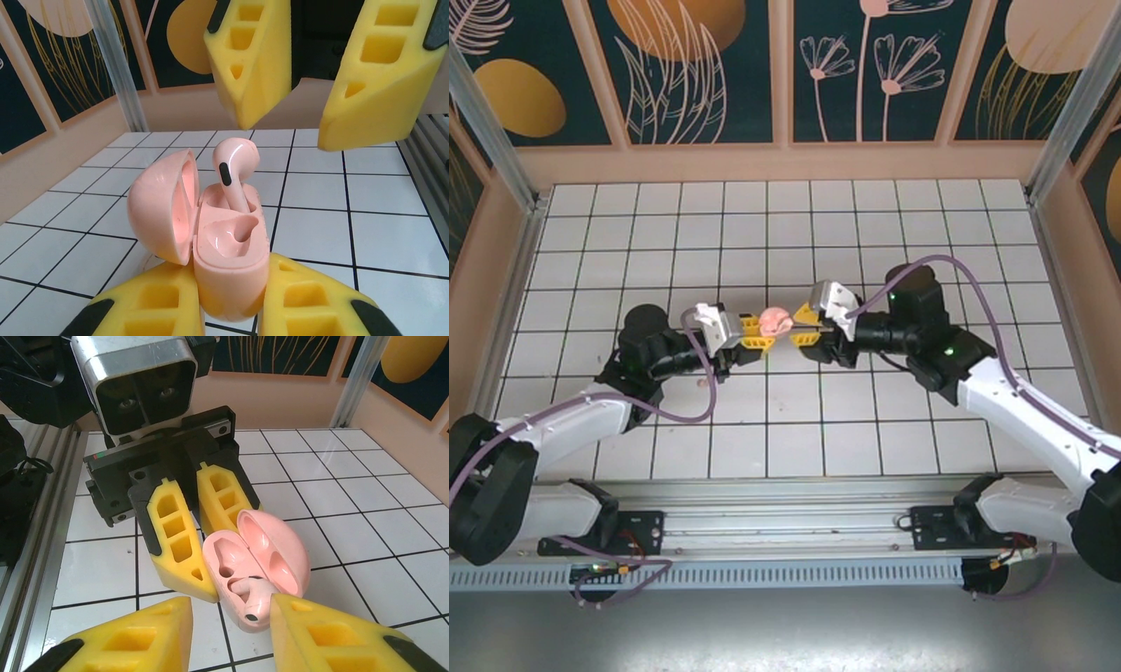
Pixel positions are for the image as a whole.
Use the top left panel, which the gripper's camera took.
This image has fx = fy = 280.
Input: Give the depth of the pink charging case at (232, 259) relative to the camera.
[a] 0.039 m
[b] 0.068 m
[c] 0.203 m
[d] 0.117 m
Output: [b]
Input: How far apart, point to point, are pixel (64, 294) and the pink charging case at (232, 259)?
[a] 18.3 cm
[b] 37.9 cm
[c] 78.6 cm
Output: [b]
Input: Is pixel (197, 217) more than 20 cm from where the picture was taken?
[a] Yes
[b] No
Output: [b]
